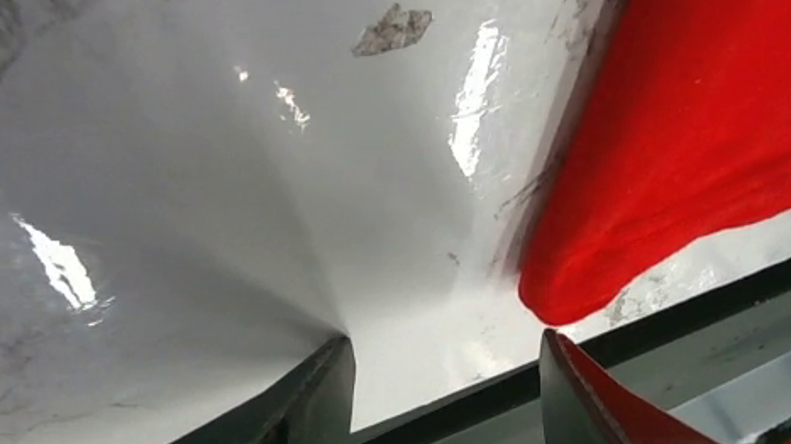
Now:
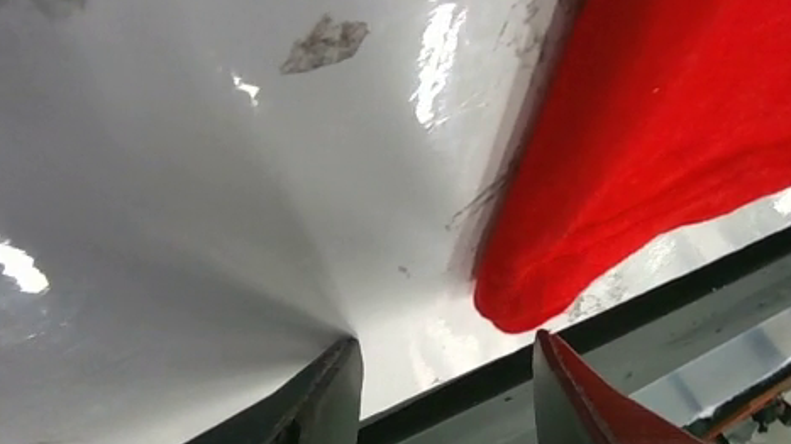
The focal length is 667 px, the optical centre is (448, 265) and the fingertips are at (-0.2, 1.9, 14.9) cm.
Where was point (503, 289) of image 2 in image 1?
[546, 280]
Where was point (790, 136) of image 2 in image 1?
out of view
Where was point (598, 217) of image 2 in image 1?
[641, 213]
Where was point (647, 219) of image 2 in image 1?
[689, 218]
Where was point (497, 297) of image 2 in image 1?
[540, 288]
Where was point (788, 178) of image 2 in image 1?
out of view
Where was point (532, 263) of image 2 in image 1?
[575, 255]
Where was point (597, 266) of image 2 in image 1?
[638, 264]
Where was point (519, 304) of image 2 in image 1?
[561, 296]
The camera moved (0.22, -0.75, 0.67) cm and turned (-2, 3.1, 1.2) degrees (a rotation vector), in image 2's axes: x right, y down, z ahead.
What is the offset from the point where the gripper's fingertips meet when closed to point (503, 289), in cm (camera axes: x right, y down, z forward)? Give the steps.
Same point in image 1: (546, 280)
Lens distortion: small
With the camera's turn undone = (546, 280) rotated by (2, -3.1, -1.2) degrees = (509, 255)
Shift in y = 255 - 289 = -34 px
Pixels from centre = 255 - 265 = -10 px
Depth = (focal length · move down - pixels from centre · move ahead) / shift = (667 · (-0.75) - (-10) · 0.67) / (-34) = (-500.25 - (-6.7)) / (-34) = -493.55 / (-34) = 14.5 cm
Right of the camera = (x - centre x) · depth / focal length = (503 - 448) · 14.5 / 667 = 1.2 cm
Down from the camera = (y - centre y) · depth / focal length = (289 - 265) · 14.5 / 667 = 0.5 cm
Offset = (right, down, depth) - fingertips = (1.2, 0.5, 14.5) - (-0.2, 1.9, 14.9) = (1.4, -1.4, -0.4) cm
Between the fingers? maybe
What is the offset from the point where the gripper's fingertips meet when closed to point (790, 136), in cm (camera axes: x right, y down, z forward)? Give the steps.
Same point in image 1: out of view, so can't triangulate
Estimated depth ≈ 16.7 cm
Right of the camera = (x - centre x) · depth / focal length = (790 - 448) · 16.7 / 667 = 8.6 cm
Down from the camera = (y - centre y) · depth / focal length = (136 - 265) · 16.7 / 667 = -3.2 cm
Offset = (right, down, depth) - fingertips = (8.6, -3.2, 16.7) - (-0.2, 1.9, 14.9) = (8.8, -5.1, 1.8) cm
Between the fingers? no
